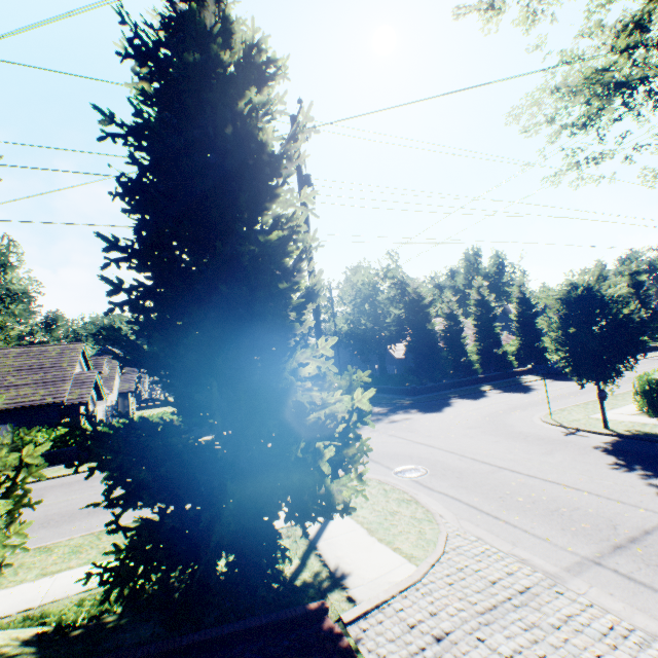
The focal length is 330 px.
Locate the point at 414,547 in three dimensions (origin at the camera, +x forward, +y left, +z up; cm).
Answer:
(665, -174, -442)

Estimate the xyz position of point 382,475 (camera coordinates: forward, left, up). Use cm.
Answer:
(1102, -181, -491)

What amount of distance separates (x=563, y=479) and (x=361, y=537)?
609 centimetres

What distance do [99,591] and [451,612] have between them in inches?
260

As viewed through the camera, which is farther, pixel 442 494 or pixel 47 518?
pixel 47 518

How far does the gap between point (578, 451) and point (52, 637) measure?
13990 millimetres

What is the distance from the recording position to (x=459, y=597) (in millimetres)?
5246

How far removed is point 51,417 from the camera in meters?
21.2

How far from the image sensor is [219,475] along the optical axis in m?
5.37

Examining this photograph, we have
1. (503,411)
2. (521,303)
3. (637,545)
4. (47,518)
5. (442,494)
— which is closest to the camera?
(637,545)

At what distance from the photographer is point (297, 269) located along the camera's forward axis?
278 inches

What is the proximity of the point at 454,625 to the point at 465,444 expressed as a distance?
935 centimetres

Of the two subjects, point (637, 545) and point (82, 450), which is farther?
point (637, 545)

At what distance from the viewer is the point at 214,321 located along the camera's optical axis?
523cm

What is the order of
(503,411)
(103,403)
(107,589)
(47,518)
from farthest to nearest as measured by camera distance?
(103,403)
(503,411)
(47,518)
(107,589)

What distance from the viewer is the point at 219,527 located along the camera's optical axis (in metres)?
4.59

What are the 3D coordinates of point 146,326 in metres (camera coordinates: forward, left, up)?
(5.49, 3.05, 0.04)

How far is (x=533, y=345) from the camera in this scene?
1451 inches

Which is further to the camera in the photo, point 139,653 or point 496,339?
point 496,339

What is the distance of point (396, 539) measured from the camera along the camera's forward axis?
7.03 meters

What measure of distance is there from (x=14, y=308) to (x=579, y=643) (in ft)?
354

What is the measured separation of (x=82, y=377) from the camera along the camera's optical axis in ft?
78.1

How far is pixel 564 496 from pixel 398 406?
16.5 meters
